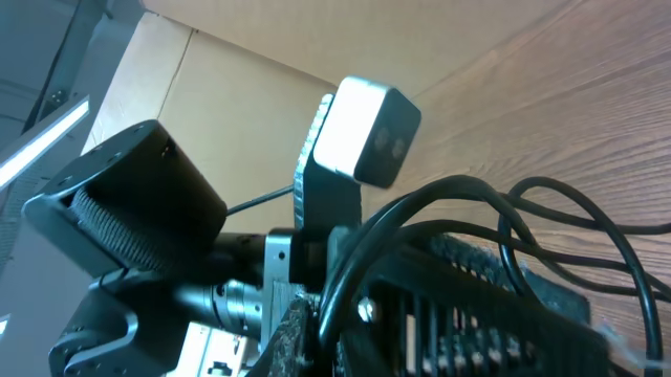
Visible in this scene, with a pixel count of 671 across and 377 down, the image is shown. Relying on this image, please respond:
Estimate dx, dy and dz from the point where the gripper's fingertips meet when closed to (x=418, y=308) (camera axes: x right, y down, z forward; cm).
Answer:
(2.7, 0.3, 1.0)

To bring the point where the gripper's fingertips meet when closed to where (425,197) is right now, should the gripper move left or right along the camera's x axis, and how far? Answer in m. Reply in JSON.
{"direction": "right", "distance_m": 0.028}

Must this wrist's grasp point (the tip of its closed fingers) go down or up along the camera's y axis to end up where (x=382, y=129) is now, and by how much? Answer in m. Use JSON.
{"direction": "up", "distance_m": 0.058}

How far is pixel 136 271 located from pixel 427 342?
12.9 centimetres

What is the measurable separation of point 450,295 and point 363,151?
0.209 feet

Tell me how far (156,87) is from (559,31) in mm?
983

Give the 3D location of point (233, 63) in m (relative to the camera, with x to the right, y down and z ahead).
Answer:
(-0.304, -0.378, 1.039)

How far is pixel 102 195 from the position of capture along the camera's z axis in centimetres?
13.2

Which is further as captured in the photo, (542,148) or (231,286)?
(542,148)

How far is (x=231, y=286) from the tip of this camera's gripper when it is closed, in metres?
0.083

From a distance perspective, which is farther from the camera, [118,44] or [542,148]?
[118,44]

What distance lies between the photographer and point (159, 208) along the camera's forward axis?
5.79 inches

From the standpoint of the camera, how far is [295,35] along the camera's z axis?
83.2 cm

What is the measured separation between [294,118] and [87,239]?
0.963m

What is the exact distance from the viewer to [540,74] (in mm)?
551

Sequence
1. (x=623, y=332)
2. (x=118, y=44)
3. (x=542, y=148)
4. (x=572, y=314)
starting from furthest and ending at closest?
(x=118, y=44), (x=542, y=148), (x=623, y=332), (x=572, y=314)

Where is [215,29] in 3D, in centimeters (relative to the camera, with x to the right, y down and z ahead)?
(-31.5, -42.2, 91.1)

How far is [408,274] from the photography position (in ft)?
0.338

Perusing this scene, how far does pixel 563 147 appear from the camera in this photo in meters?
0.476

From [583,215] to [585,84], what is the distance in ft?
0.617

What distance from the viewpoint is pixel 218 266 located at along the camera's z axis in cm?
17.1

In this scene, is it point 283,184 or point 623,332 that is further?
point 283,184

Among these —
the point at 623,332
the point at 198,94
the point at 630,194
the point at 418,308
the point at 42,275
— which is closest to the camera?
the point at 418,308

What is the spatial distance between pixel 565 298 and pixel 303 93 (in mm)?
1021

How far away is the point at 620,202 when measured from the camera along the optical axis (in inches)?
15.27

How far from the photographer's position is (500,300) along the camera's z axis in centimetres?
9.7

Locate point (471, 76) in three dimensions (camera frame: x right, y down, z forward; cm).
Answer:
(30.1, -23.8, 73.5)
